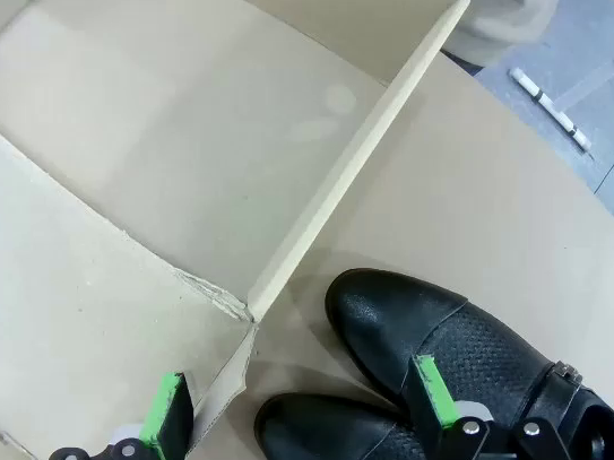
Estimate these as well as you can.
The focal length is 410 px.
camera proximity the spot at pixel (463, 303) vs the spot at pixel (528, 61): the spot at pixel (463, 303)
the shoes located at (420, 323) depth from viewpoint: 23.4 cm
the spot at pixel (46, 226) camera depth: 24.0 cm
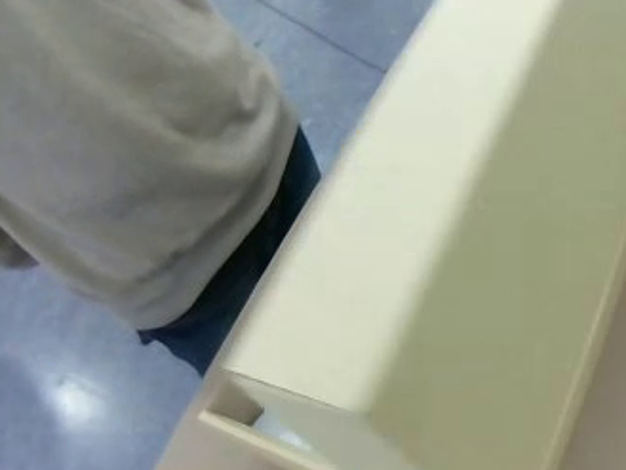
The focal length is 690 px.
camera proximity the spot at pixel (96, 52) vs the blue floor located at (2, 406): the spot at pixel (96, 52)
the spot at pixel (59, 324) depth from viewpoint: 197.2 cm
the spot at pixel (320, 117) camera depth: 192.9 cm
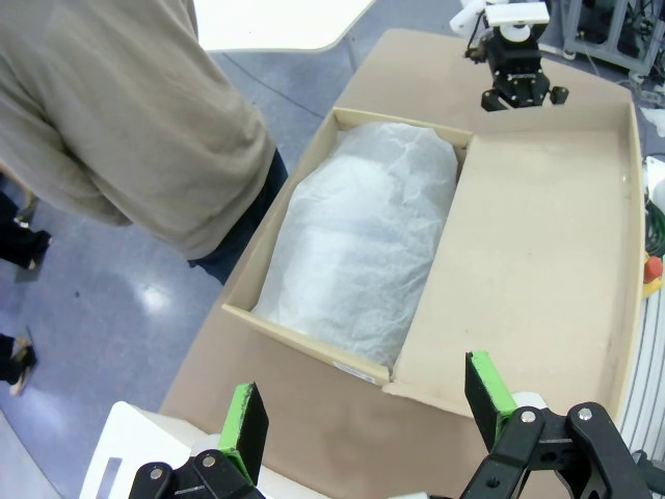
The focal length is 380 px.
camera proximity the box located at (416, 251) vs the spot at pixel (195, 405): the box located at (416, 251)
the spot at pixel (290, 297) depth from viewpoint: 41.4 cm
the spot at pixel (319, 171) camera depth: 48.4 cm
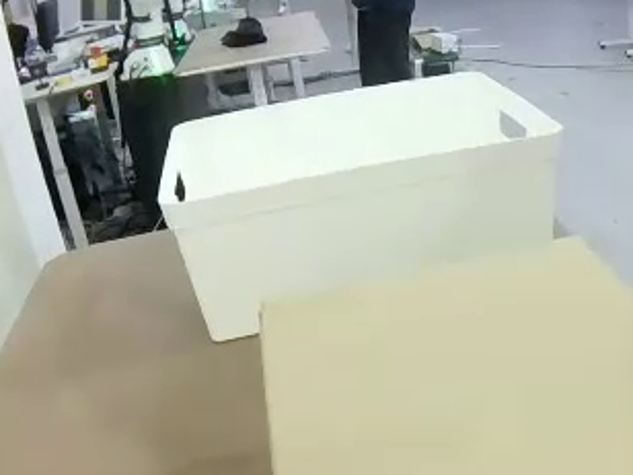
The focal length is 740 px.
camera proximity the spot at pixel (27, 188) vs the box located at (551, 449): the box located at (551, 449)
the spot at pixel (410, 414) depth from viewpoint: 34.8 cm
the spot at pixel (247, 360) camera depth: 63.2 cm
